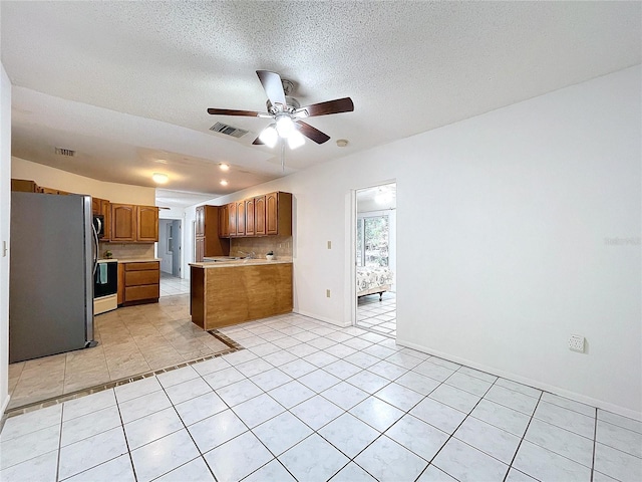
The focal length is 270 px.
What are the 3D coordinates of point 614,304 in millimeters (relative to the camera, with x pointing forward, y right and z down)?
(2025, 2169, 471)

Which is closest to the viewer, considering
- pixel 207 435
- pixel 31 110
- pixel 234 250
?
pixel 207 435

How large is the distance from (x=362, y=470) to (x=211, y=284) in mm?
3042

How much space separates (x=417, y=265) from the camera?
3.19m

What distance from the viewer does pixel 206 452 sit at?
1.60 metres

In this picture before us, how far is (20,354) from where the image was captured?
2.83 meters

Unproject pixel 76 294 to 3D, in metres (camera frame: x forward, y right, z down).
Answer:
(3.08, -2.75, 0.60)

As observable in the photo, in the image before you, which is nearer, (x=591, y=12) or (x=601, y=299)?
(x=591, y=12)

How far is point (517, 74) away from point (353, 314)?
3.29 meters

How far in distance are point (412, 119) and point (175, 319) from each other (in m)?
4.42

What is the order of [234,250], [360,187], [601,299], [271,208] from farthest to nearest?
[234,250] > [271,208] > [360,187] > [601,299]

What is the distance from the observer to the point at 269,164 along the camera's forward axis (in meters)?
4.42

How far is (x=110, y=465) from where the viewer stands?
4.92ft

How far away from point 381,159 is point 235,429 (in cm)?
320

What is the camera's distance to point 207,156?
13.0 ft

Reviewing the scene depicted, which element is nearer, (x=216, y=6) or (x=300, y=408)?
(x=216, y=6)

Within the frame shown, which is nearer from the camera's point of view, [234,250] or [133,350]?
[133,350]

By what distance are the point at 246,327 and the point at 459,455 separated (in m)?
3.05

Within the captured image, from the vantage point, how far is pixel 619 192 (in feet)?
6.57

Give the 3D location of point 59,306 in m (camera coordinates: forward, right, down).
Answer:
(3.00, -2.87, 0.72)

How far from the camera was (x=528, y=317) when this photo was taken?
241cm

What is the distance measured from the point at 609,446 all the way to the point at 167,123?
4377 mm

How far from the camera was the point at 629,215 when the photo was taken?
1963 mm
